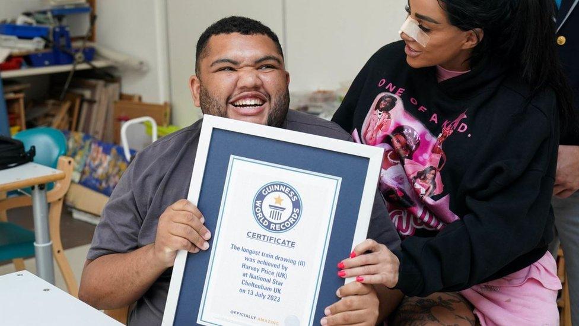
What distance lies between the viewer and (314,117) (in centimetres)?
206

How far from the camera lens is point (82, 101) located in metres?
6.31

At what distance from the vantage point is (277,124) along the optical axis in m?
1.92

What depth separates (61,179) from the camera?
3.19 m

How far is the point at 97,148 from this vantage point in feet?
17.5

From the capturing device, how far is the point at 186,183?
1861 mm

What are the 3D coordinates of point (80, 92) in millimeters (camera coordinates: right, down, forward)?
(-1932, -647, 6258)

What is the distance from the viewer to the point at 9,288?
1.67 m

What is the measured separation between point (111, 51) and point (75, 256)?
2319 mm

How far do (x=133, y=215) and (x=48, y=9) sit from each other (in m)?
4.61

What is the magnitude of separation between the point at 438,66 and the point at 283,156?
58 centimetres

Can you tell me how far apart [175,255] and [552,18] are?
44.2 inches

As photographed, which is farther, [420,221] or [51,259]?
[51,259]

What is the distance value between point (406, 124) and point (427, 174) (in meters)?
0.16

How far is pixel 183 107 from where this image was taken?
5.77m

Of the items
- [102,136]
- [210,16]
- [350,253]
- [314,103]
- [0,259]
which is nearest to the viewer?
[350,253]

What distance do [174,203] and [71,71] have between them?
4.82 meters

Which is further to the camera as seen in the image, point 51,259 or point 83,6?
point 83,6

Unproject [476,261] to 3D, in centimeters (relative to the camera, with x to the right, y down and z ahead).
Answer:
(46, 24, 165)

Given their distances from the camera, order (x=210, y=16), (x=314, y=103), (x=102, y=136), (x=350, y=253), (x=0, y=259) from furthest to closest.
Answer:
(x=102, y=136)
(x=210, y=16)
(x=314, y=103)
(x=0, y=259)
(x=350, y=253)

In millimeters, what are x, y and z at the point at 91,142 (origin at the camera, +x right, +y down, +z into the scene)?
(-1581, -166, 5414)

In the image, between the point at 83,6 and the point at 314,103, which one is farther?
the point at 83,6

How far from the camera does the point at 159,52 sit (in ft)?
19.2
